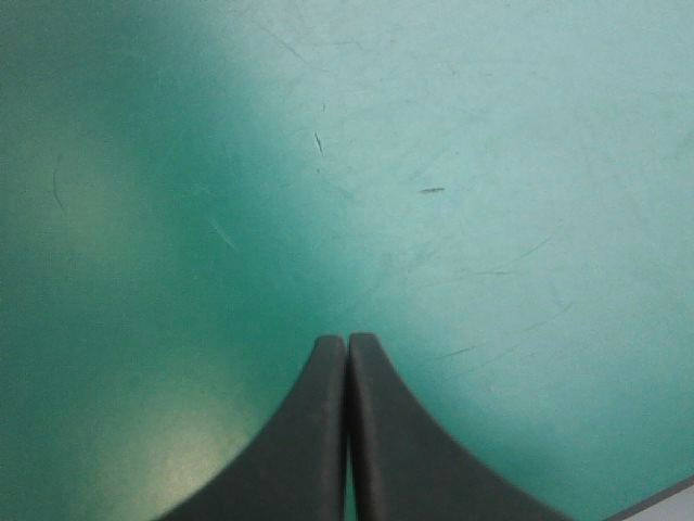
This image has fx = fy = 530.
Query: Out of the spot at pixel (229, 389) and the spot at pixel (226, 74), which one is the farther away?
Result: the spot at pixel (226, 74)
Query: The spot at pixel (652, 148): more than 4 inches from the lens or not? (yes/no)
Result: yes
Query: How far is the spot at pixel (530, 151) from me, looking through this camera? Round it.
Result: 8 inches
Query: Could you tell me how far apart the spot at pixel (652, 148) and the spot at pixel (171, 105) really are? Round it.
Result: 8 inches
